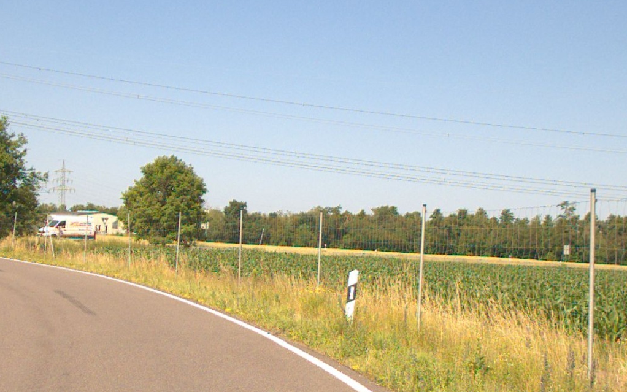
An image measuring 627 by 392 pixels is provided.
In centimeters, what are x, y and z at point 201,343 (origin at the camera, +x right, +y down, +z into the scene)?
(-159, 200, 1400)

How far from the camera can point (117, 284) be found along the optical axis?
27.2 metres

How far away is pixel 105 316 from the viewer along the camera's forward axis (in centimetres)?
1795

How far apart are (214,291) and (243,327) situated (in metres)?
7.46

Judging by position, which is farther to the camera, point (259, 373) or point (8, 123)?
point (8, 123)

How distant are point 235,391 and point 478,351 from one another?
2775 mm

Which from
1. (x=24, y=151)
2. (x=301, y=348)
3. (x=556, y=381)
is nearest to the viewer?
(x=556, y=381)

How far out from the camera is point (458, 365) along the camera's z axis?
33.1ft

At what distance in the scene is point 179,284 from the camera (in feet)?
85.3

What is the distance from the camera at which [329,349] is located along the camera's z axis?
42.2 ft

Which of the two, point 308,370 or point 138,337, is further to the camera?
point 138,337

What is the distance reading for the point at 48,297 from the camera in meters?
22.4

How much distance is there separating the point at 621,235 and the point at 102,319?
35.9 feet

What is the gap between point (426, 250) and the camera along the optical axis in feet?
45.8

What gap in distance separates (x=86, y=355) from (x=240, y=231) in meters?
11.0

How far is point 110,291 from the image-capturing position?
2472cm

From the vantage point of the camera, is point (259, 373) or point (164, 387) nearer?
point (164, 387)

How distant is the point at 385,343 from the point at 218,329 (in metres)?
3.65

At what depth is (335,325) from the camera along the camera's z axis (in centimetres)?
1484

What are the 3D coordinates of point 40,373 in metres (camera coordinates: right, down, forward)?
(-3.06, 1.89, 10.87)

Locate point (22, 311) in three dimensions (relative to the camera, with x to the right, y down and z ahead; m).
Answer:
(-5.68, 2.14, 18.98)

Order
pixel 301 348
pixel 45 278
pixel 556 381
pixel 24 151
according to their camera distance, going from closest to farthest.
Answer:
pixel 556 381 < pixel 301 348 < pixel 45 278 < pixel 24 151

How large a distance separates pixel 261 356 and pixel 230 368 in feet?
3.41
